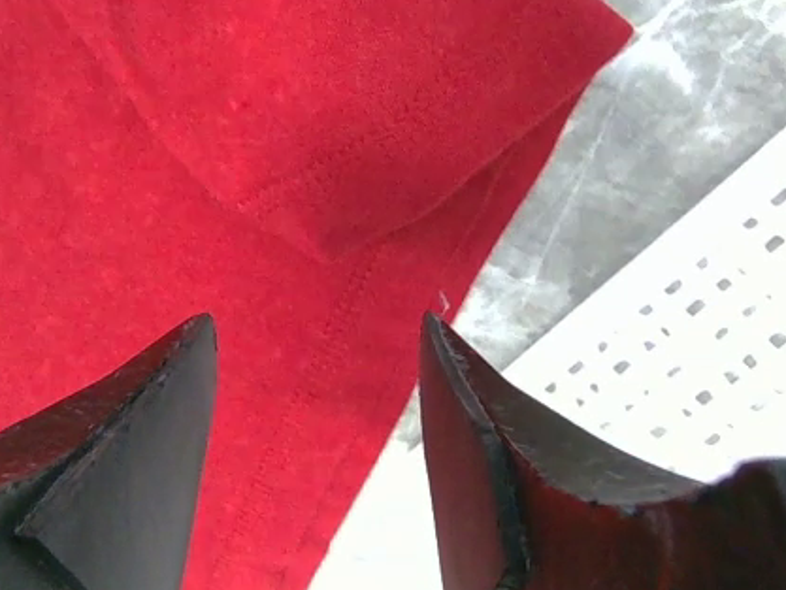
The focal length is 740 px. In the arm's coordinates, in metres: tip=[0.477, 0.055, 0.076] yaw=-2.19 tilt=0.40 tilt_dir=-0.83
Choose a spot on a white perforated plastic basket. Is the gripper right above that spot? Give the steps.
White perforated plastic basket: pixel (764, 330)
Where the gripper would land: (306, 227)
Gap right in the image ~ 0.146 m
Gap up in the image ~ -0.050 m
Image right, in the arm's axes = (cos(yaw), sin(yaw)) = (cos(-2.19), sin(-2.19)) = (-0.580, -0.814)
Image up, in the arm's axes = (-sin(yaw), cos(yaw)) = (0.814, -0.580)
Move = gap right * image right + gap up * image up = 0.146 * (-0.580, -0.814) + (-0.050) * (0.814, -0.580) = (-0.125, -0.090) m
Target = tip + move = (0.477, 0.055) + (-0.125, -0.090) = (0.352, -0.035) m
Length of the move = sqrt((-0.125)**2 + (-0.090)**2) = 0.154 m
Lined up (within 0.02 m)? 0.154 >= 0.02, so no
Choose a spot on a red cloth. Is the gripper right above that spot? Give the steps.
Red cloth: pixel (93, 66)
Where the gripper would land: (306, 227)
Gap right in the image ~ -0.050 m
Gap up in the image ~ 0.041 m
Image right, in the arm's axes = (cos(yaw), sin(yaw)) = (cos(-2.19), sin(-2.19)) = (-0.580, -0.814)
Image up, in the arm's axes = (-sin(yaw), cos(yaw)) = (0.814, -0.580)
Move = gap right * image right + gap up * image up = -0.050 * (-0.580, -0.814) + 0.041 * (0.814, -0.580) = (0.062, 0.017) m
Target = tip + move = (0.477, 0.055) + (0.062, 0.017) = (0.539, 0.072) m
Length of the move = sqrt(0.062**2 + 0.017**2) = 0.064 m
Lined up (within 0.02 m)? 0.064 >= 0.02, so no
